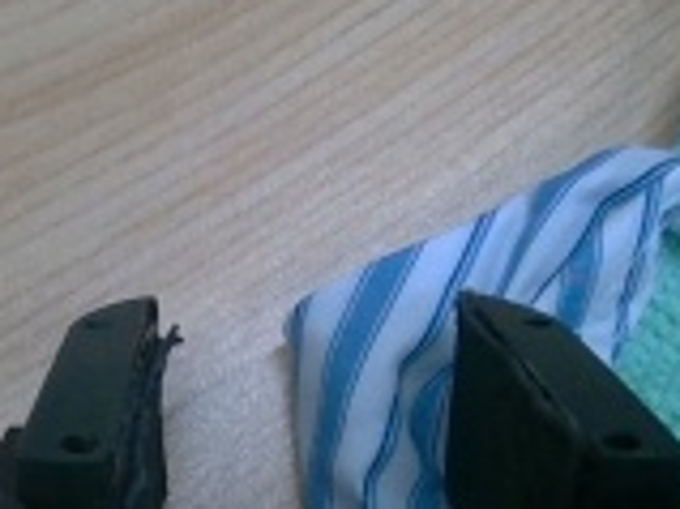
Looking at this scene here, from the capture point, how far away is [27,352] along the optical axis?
0.113m

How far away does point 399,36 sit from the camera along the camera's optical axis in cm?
14.2

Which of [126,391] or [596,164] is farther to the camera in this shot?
[596,164]

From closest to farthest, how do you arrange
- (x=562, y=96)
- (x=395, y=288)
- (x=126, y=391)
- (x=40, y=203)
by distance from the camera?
(x=126, y=391)
(x=395, y=288)
(x=40, y=203)
(x=562, y=96)

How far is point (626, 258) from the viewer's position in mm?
101

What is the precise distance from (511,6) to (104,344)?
0.296 feet

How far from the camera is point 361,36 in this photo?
0.461ft

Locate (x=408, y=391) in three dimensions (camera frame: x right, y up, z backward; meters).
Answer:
(0.007, -0.014, -0.096)

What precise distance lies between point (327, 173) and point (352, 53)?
0.80 inches

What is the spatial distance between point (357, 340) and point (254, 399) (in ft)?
0.085

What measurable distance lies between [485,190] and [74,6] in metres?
0.065

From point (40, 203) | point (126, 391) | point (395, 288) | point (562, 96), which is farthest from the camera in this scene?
point (562, 96)

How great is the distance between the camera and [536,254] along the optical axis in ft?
0.335

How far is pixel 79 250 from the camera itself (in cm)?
12.0

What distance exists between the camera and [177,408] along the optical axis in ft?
0.374

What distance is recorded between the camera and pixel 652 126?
5.62 inches

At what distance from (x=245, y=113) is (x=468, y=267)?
47 millimetres

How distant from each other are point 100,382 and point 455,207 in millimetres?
67

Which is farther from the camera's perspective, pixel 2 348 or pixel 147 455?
pixel 2 348

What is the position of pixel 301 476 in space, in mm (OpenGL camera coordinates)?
(-5, -27, -113)

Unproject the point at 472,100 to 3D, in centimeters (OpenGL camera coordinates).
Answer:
(1.8, 2.2, -13.9)

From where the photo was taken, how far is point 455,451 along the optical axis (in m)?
0.092
